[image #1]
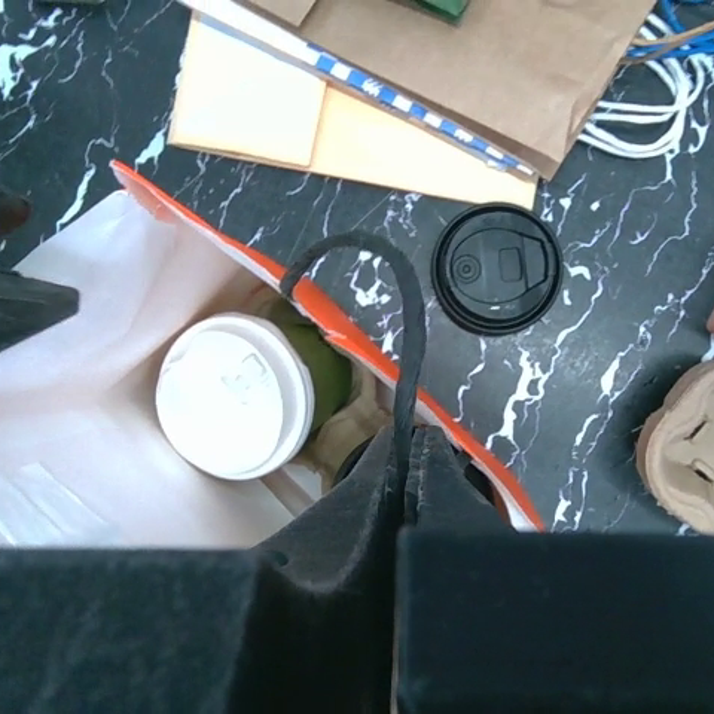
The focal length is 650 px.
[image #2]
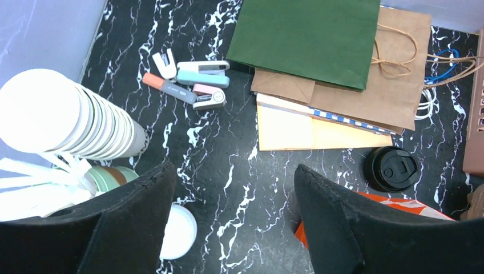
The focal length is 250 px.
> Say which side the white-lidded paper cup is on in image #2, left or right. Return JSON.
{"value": "left"}
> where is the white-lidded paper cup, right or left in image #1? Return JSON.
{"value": "left"}
